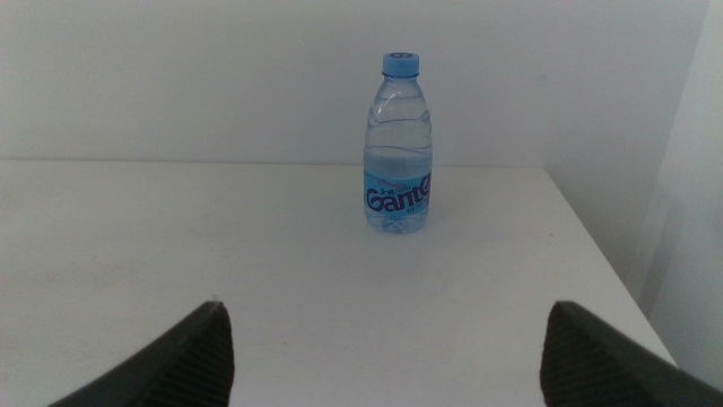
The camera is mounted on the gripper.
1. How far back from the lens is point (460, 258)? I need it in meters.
0.464 meters
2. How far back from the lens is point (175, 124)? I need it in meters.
0.628 meters
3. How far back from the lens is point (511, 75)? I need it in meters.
0.594 meters
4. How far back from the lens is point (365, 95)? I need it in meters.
0.608 meters
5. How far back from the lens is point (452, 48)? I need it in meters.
0.580 meters
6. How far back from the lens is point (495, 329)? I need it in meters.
0.378 meters
